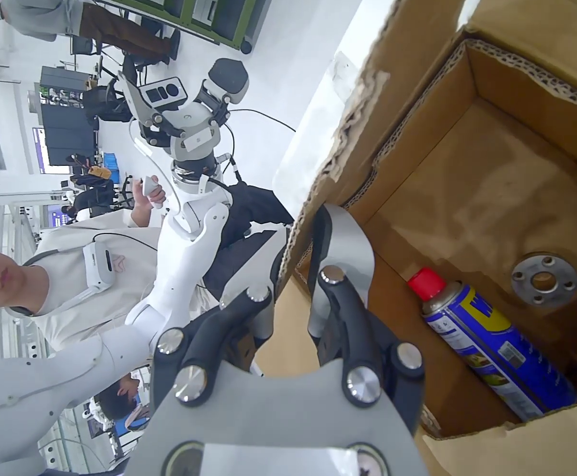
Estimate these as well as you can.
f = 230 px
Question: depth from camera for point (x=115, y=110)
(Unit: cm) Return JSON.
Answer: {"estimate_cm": 212.2}

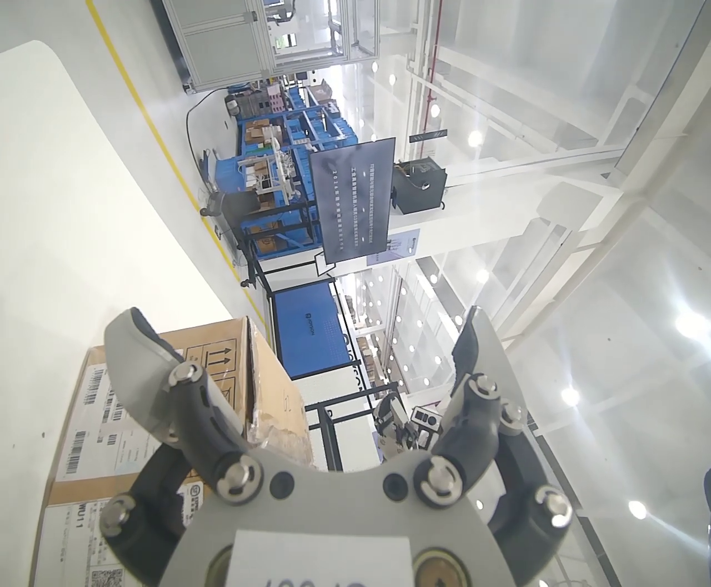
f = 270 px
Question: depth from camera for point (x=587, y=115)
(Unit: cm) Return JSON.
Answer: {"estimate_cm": 540.2}

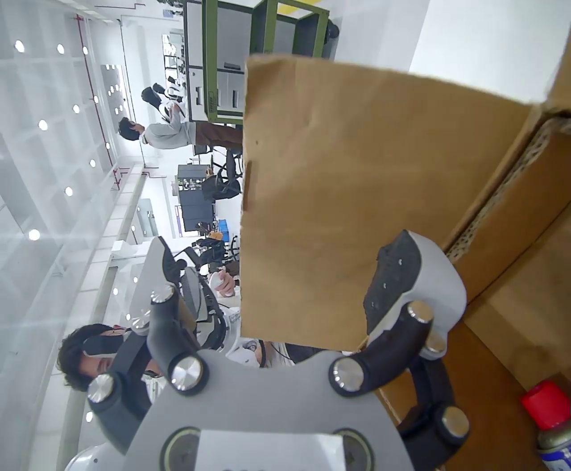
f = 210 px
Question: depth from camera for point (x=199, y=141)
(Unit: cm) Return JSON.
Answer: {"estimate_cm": 251.6}

